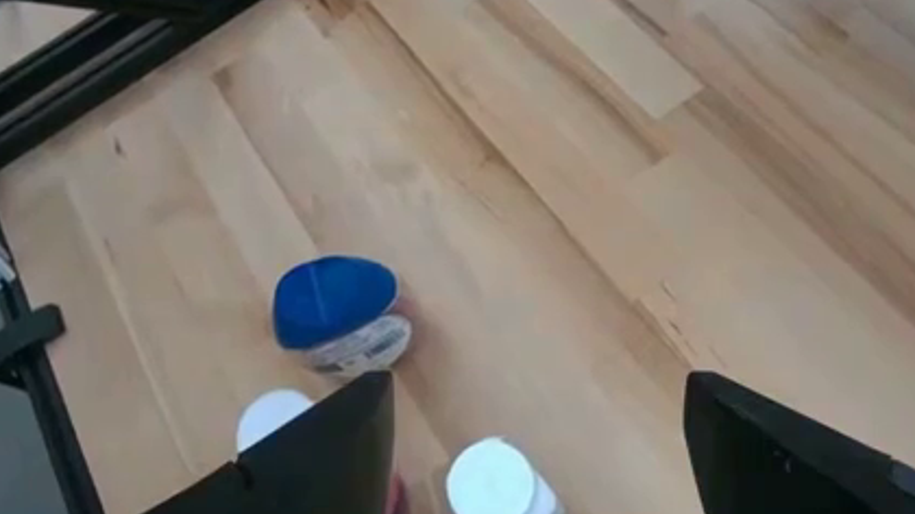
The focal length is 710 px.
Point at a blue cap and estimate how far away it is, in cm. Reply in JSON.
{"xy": [338, 290], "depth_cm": 35.8}
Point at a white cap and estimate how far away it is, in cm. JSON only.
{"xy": [493, 471], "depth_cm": 31.6}
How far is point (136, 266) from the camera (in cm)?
50.4
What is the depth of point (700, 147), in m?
0.458
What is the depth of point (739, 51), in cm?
48.1
